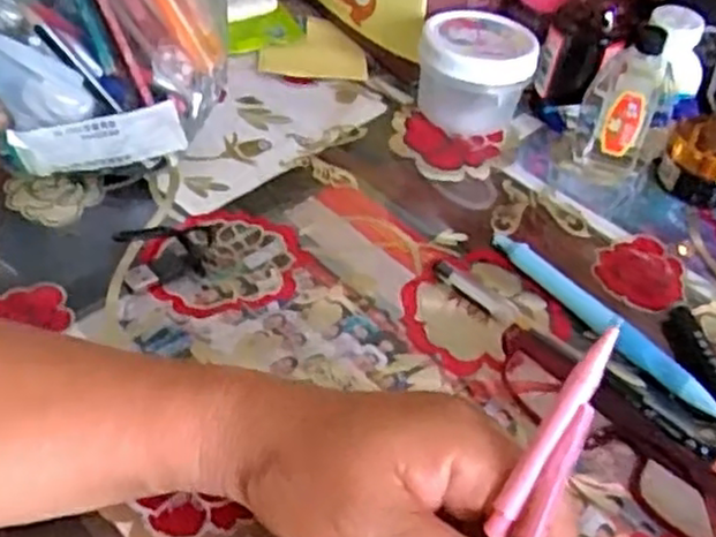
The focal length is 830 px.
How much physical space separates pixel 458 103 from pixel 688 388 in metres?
0.204

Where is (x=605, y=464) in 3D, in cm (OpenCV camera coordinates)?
(10.1, 8.0, 33.9)

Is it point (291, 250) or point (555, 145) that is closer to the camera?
point (291, 250)

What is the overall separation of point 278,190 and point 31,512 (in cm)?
21.3

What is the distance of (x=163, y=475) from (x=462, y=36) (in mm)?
305

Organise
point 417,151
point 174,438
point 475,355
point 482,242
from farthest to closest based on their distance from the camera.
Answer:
point 417,151 > point 482,242 > point 475,355 > point 174,438

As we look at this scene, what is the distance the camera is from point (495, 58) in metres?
0.453

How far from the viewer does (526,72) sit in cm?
45.8

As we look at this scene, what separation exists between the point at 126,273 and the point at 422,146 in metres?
0.185

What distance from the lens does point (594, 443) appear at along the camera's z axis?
0.343 m

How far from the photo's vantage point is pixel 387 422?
249 mm

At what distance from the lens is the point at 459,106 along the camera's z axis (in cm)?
47.2

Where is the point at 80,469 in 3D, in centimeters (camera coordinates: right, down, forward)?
(-9.1, 6.6, 27.1)

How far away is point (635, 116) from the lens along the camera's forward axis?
44.3 cm

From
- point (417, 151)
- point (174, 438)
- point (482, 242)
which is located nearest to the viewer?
point (174, 438)

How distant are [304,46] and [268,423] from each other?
1.129ft

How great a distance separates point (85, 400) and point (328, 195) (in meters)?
0.204

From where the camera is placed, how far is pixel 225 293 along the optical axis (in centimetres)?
38.7

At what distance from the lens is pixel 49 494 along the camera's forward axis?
277 millimetres

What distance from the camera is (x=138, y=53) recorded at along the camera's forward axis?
397 mm

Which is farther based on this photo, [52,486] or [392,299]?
[392,299]

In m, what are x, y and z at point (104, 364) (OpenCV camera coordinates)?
(-0.085, 0.032, 0.279)

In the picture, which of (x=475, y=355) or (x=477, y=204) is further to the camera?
(x=477, y=204)
